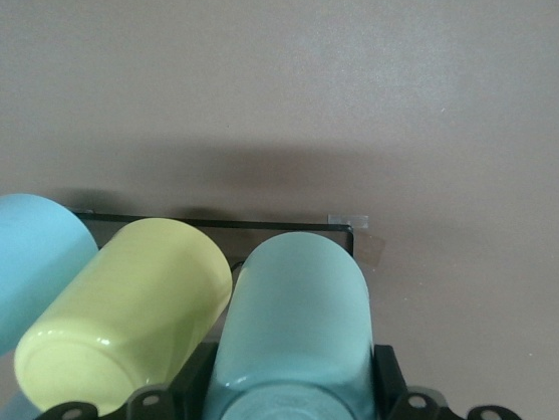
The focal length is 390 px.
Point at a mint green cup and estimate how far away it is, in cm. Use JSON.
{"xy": [291, 351], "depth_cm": 11.8}
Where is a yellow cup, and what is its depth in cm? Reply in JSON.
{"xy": [124, 317], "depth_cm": 15.6}
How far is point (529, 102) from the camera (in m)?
0.273
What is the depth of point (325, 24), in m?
0.259
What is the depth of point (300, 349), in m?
0.119
